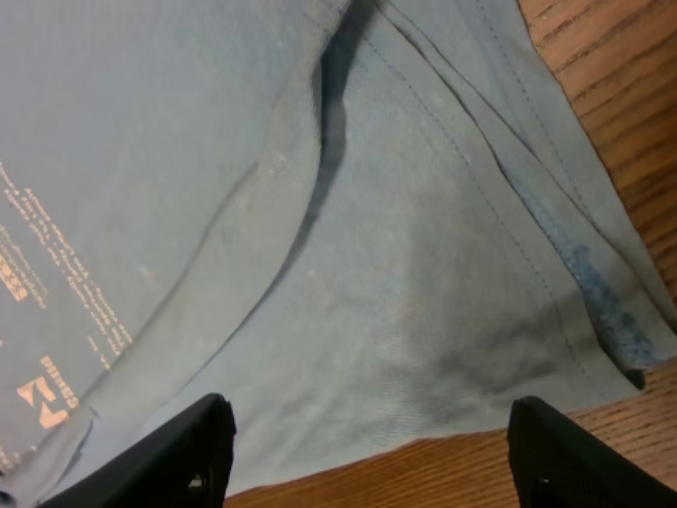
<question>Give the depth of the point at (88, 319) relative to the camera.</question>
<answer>Around 0.278 m.</answer>
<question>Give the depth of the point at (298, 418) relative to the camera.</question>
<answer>Around 0.220 m.</answer>
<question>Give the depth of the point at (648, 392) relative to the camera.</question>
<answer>Around 0.141 m.</answer>
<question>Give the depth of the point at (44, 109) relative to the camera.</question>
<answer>Around 0.235 m.</answer>
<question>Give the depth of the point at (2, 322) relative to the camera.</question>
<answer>Around 0.328 m.</answer>
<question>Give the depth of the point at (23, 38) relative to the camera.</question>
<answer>Around 0.226 m.</answer>
